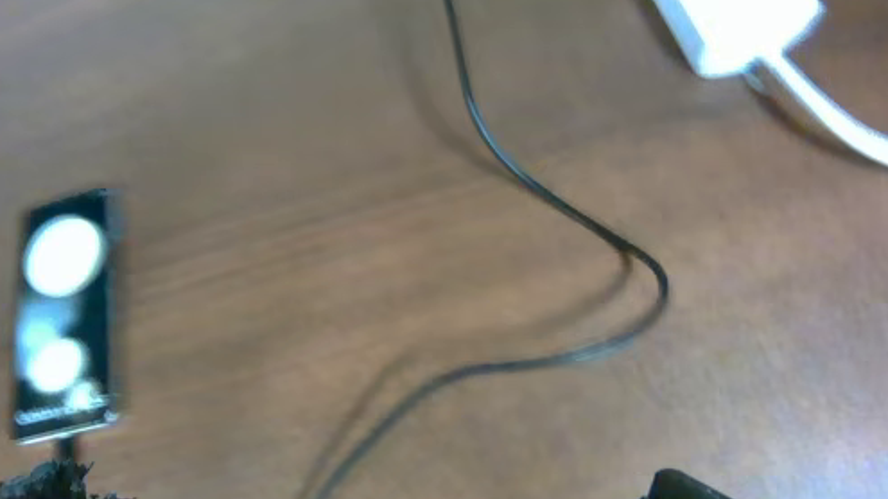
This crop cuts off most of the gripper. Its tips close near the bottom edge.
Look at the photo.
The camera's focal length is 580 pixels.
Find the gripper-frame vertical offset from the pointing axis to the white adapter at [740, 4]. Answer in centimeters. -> Up 7.7 cm.
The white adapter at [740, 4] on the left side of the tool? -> no
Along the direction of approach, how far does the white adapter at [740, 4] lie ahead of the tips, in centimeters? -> 28.1 cm.
